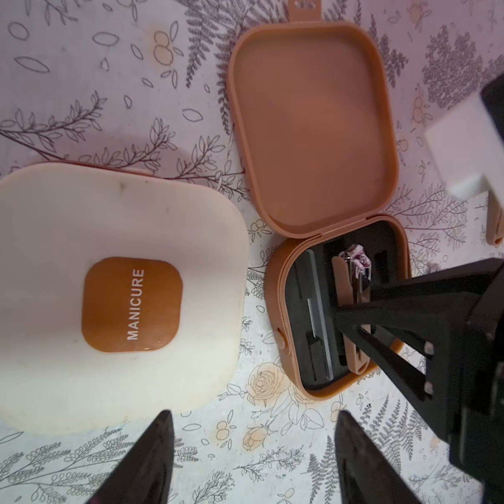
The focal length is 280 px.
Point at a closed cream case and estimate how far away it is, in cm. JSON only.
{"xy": [109, 300], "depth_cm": 11.7}
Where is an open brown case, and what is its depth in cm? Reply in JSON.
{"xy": [301, 331], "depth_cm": 17.4}
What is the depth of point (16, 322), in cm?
10.5
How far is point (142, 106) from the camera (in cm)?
13.3
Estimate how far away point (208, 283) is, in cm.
13.4
